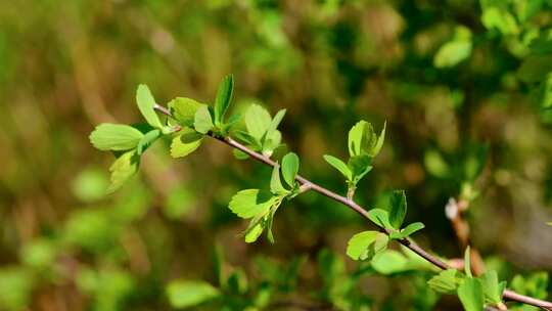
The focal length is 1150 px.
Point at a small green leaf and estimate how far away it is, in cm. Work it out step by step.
Pixel: (115, 137)
Opposite edges: (90, 137), (142, 136)
Span in pixels = √((142 − 90)² + (137 − 136)²) = 52 px
Real span ≈ 1.9 cm
Depth = focal length × real span / span in pixels = 1150 × 1.9 / 52 = 42.0 cm
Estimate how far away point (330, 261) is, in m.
0.55
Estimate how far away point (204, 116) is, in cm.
40.6
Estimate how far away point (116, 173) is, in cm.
42.3
